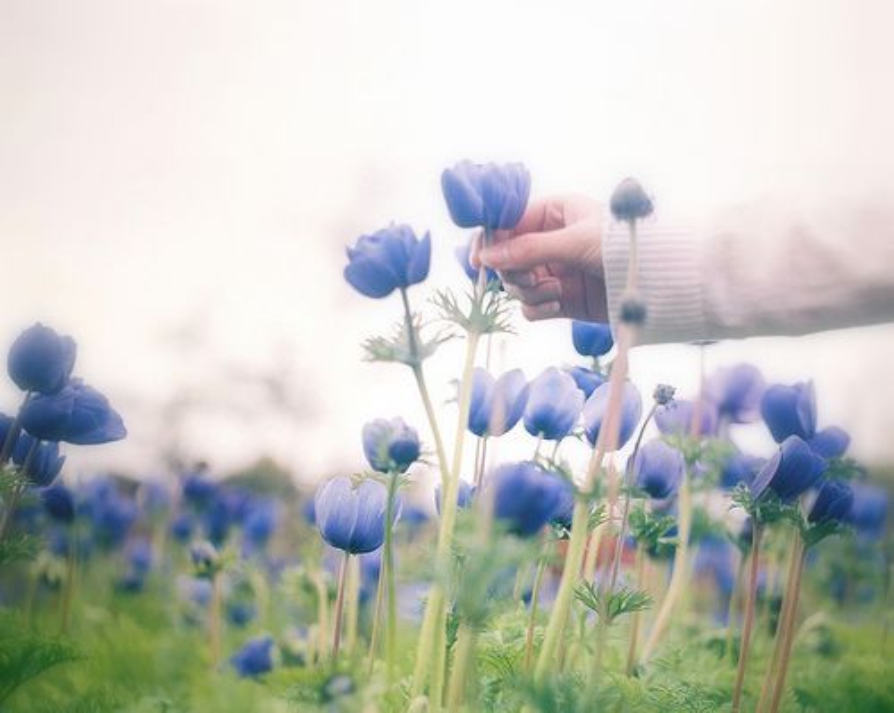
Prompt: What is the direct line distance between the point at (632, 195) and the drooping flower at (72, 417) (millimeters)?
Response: 421mm

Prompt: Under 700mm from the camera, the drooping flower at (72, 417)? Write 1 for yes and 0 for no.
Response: 0

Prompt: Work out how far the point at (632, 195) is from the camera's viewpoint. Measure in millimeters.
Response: 858mm

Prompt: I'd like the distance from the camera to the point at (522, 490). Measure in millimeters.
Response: 862mm

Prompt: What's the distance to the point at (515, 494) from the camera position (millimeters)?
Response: 861mm

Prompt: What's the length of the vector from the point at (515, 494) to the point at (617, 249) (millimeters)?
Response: 203mm

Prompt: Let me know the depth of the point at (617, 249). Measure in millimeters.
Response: 973mm

